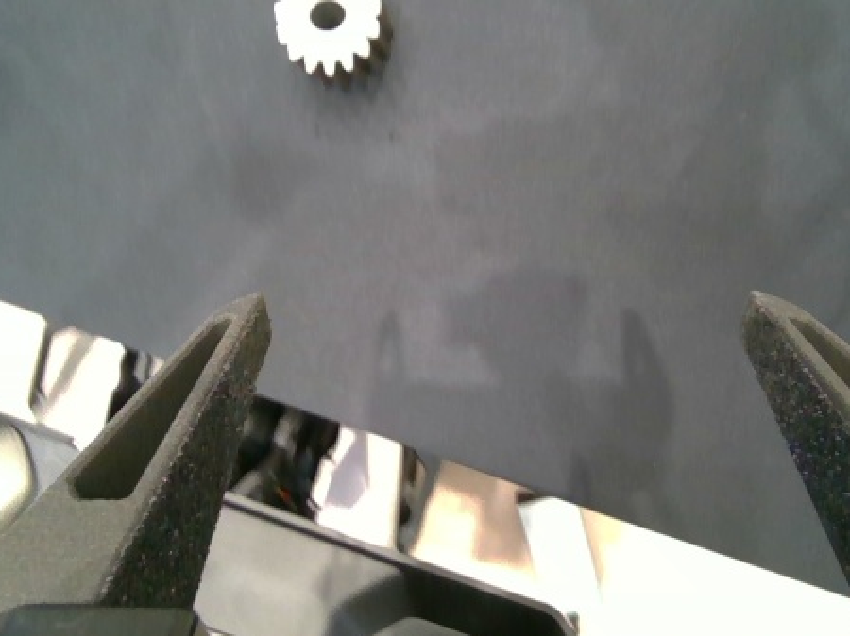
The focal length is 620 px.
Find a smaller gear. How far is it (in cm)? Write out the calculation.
Position in the image: (333, 31)
Edges: (280, 43), (388, 43)
Apparent size = 388 − 280 = 108 px
Real size ≈ 4.2 cm
Depth = focal length × real size / apparent size = 620 × 4.2 / 108 = 24.1 cm
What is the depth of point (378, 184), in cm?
26.5
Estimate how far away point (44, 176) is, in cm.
28.1
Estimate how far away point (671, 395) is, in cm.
26.3
